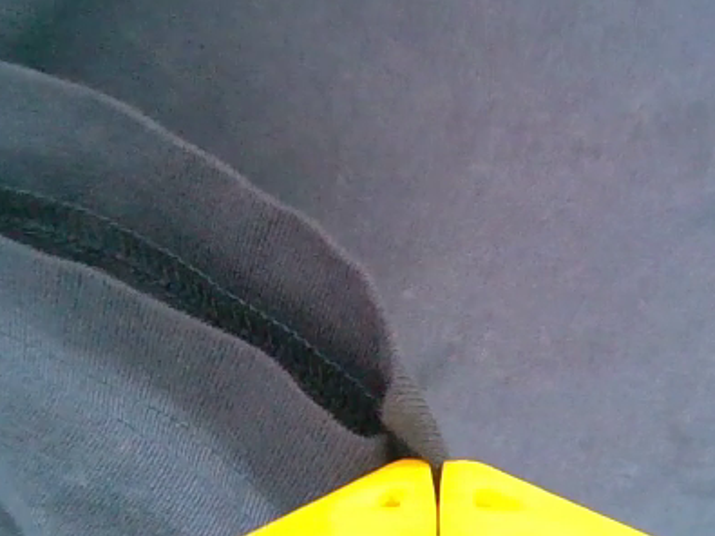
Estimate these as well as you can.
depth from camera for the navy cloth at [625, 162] It's roughly 6.8 inches from the lens.
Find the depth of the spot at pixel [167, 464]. Somewhere near 5.5 inches.
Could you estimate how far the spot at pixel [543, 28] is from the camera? Around 6.3 inches.
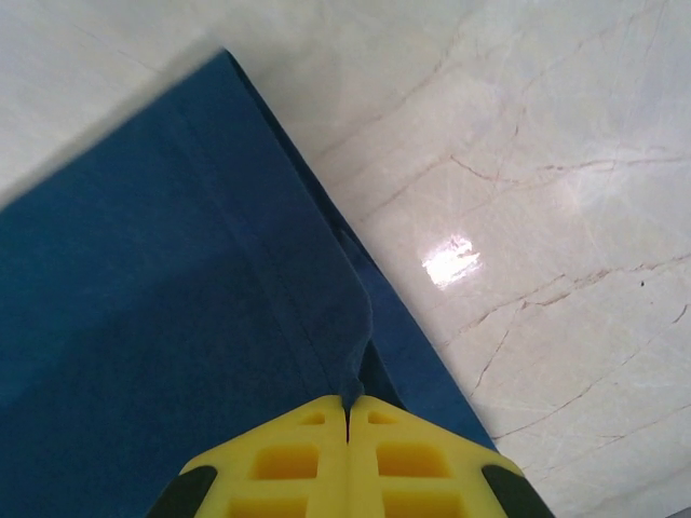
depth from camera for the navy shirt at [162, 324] It's roughly 6.1 inches from the lens.
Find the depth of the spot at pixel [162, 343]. Somewhere near 6.3 inches.
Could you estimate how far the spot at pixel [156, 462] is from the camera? Around 6.9 inches.
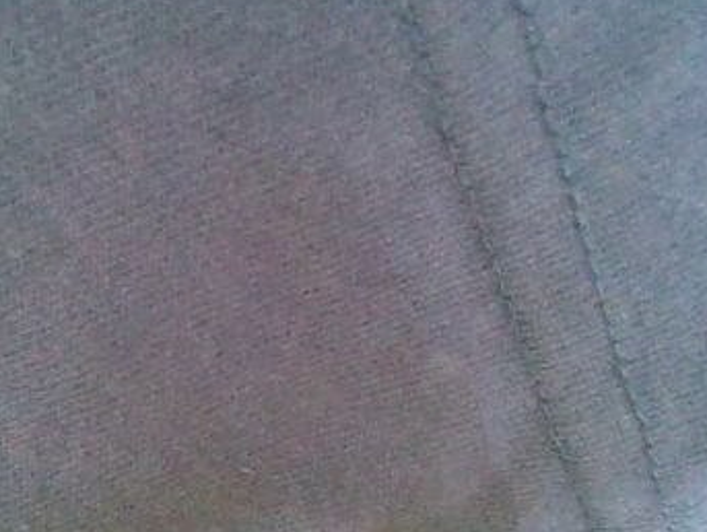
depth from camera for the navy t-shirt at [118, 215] It's roughly 2.3 inches from the lens.
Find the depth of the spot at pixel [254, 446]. Somewhere near 2.6 inches.
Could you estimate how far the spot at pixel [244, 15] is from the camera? Around 2.0 inches.
